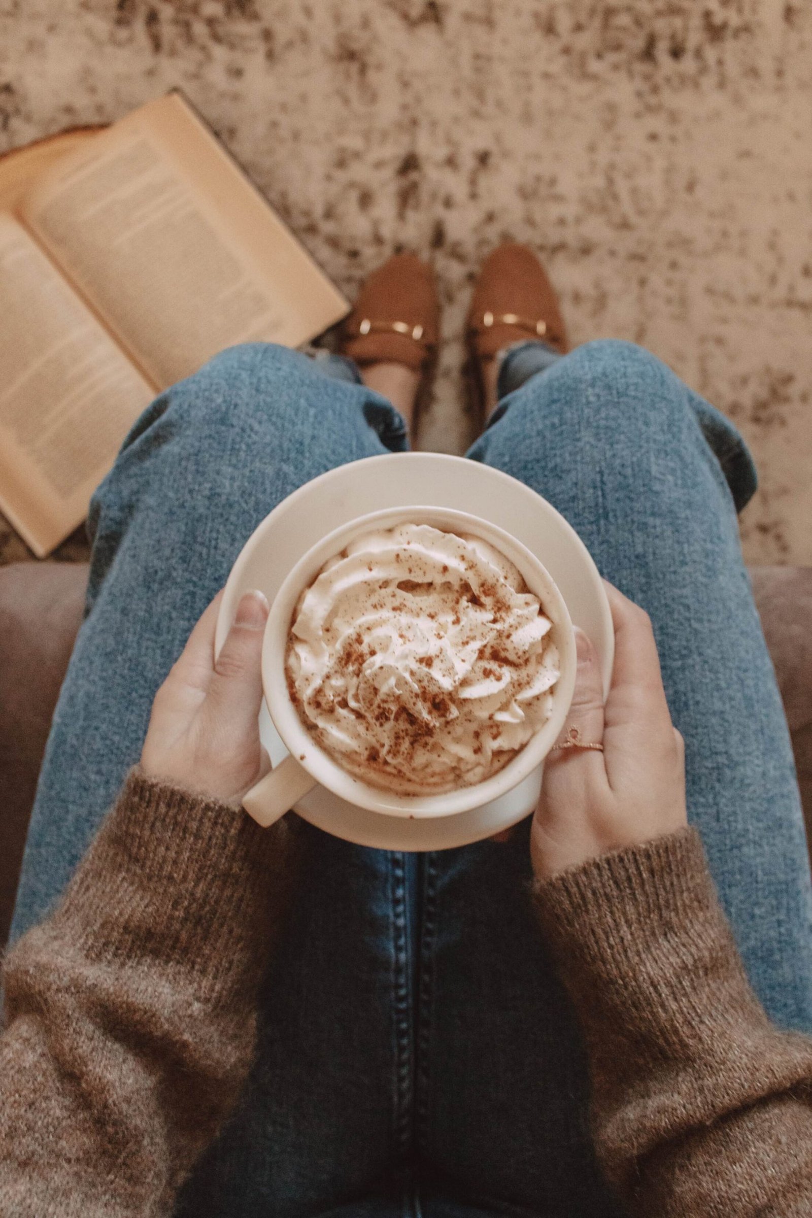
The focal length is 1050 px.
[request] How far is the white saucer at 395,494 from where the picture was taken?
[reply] approximately 41.6 cm
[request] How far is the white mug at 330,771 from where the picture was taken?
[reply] approximately 35.8 cm
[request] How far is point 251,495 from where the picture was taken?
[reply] approximately 48.4 cm
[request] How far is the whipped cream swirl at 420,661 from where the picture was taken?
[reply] approximately 35.0 cm
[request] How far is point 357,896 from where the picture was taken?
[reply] approximately 46.0 cm
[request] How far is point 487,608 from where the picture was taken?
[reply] approximately 36.3 cm
